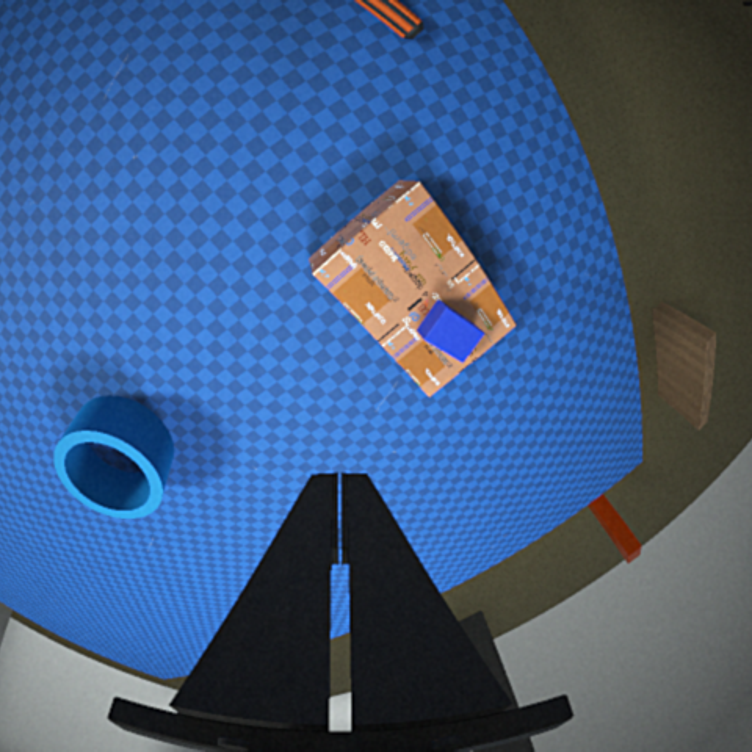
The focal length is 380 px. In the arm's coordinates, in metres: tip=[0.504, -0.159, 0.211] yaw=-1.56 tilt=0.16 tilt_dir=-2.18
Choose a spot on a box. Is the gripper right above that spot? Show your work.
Box: at (409, 281)
Spot straight below the gripper: (307, 306)
Gap right in the picture ≈ 0.058 m
Gap up in the picture ≈ 0.027 m
Picture right, in the arm's axes = (cos(yaw), sin(yaw)) = (cos(-1.56), sin(-1.56)) = (0.011, -1.000)
Picture up, in the arm's axes = (-sin(yaw), cos(yaw)) = (1.000, 0.011)
Move = gap right × picture right + gap up × picture up = 0.058 × (0.011, -1.000) + 0.027 × (1.000, 0.011) = (0.028, -0.058) m
Target = tip + move = (0.504, -0.159) + (0.028, -0.058) = (0.532, -0.217) m
Length of the move = √(0.028² + (-0.058)²) = 0.064 m
Lined up (within 0.02 m)? 0.064 ≥ 0.02, so no
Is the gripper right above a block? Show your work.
Block: at (450, 331)
Spot straight below the gripper: (307, 306)
Gap right in the picture ≈ 0.081 m
Gap up in the picture ≈ 0.001 m
Picture right, in the arm's axes = (cos(yaw), sin(yaw)) = (cos(-1.56), sin(-1.56)) = (0.011, -1.000)
Picture up, in the arm's axes = (-sin(yaw), cos(yaw)) = (1.000, 0.011)
Move = gap right × picture right + gap up × picture up = 0.081 × (0.011, -1.000) + 0.001 × (1.000, 0.011) = (0.002, -0.081) m
Target = tip + move = (0.504, -0.159) + (0.002, -0.081) = (0.506, -0.240) m
Length of the move = √(0.002² + (-0.081)²) = 0.081 m
Lined up (within 0.02 m)? 0.081 ≥ 0.02, so no
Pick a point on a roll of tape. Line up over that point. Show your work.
Roll of tape: at (126, 434)
Spot straight below the gripper: (307, 306)
Gap right in the picture ≈ -0.139 m
Gap up in the picture ≈ -0.071 m
Picture right, in the arm's axes = (cos(yaw), sin(yaw)) = (cos(-1.56), sin(-1.56)) = (0.011, -1.000)
Picture up, in the arm's axes = (-sin(yaw), cos(yaw)) = (1.000, 0.011)
Move = gap right × picture right + gap up × picture up = -0.139 × (0.011, -1.000) + (-0.071) × (1.000, 0.011) = (-0.073, 0.138) m
Target = tip + move = (0.504, -0.159) + (-0.073, 0.138) = (0.431, -0.021) m
Length of the move = √((-0.073)² + 0.138²) = 0.156 m
Lined up before the move (within 0.02 m)? 0.156 ≥ 0.02, so no
